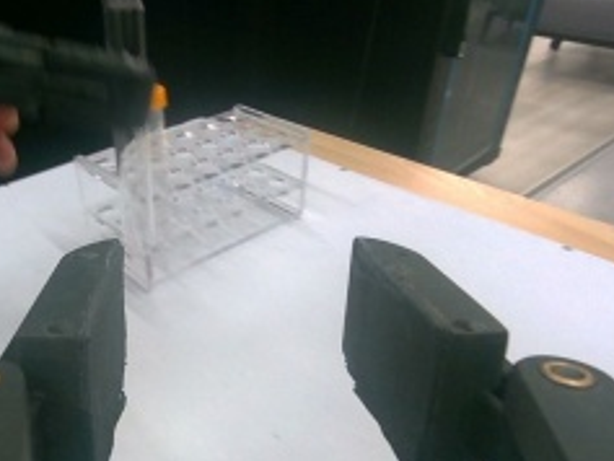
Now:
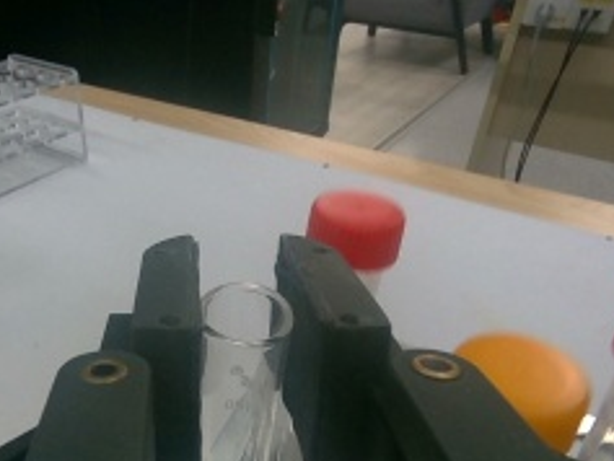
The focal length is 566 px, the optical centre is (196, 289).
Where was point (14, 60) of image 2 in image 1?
[240, 112]
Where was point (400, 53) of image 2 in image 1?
[588, 69]
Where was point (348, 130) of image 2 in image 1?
[519, 157]
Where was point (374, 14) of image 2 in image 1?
[568, 27]
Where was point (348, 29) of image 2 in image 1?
[534, 44]
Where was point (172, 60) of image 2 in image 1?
[344, 79]
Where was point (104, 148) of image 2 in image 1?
[318, 204]
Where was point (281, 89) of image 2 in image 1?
[453, 111]
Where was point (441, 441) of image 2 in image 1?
on the gripper
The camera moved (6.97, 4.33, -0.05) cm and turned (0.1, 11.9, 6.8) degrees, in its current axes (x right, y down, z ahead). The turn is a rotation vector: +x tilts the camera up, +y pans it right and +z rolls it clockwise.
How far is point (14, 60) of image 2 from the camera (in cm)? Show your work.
Match in image 1: (240, 112)
Lens distortion: small
Without the rotation = (240, 112) rotated by (-0.1, -11.9, -6.8) degrees = (101, 114)
Disparity in x = 101 - 14 = 87 px
Pixels from centre = 101 - 196 = -95 px
Depth = (focal length * move right - pixels from centre * move ahead) / disparity = (566 * 6.97 - (-95) * (-0.05)) / 87 = (3945.02 - 4.75) / 87 = 3940.27 / 87 = 45.3 cm
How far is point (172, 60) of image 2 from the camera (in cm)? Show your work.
Match in image 1: (344, 79)
Lens distortion: small
Without the rotation = (344, 79) rotated by (-0.1, -11.9, -6.8) degrees = (199, 77)
Disparity in x = 199 - 172 = 27 px
Pixels from centre = 199 - 196 = 3 px
Depth = (focal length * move right - pixels from centre * move ahead) / disparity = (566 * 6.97 - 3 * (-0.05)) / 27 = (3945.02 - (-0.15)) / 27 = 3945.17 / 27 = 146.1 cm
